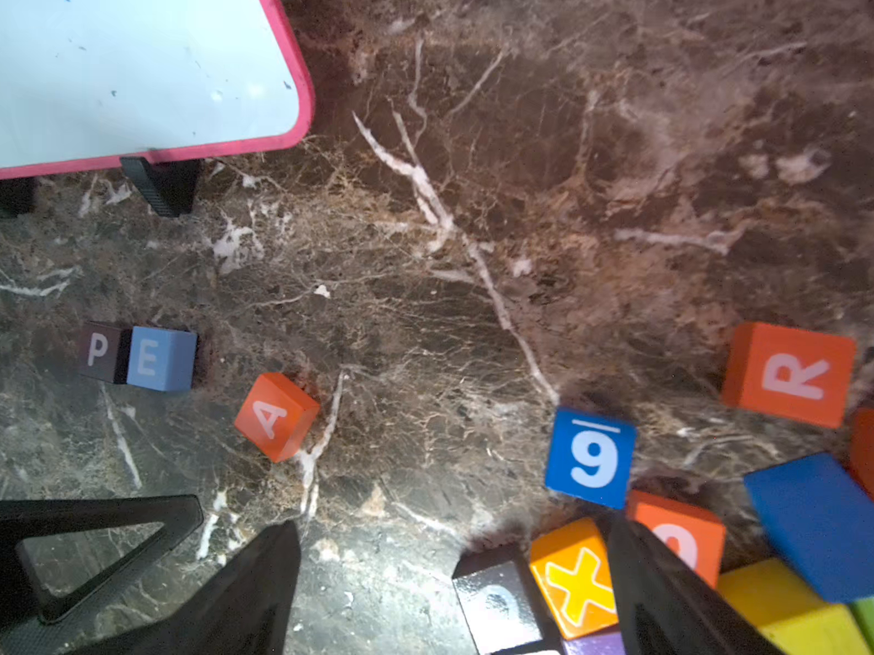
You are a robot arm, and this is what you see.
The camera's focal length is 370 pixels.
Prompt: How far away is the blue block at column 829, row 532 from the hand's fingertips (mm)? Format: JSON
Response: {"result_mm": 129}

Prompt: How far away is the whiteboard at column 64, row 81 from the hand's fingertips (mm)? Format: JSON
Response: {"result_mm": 250}

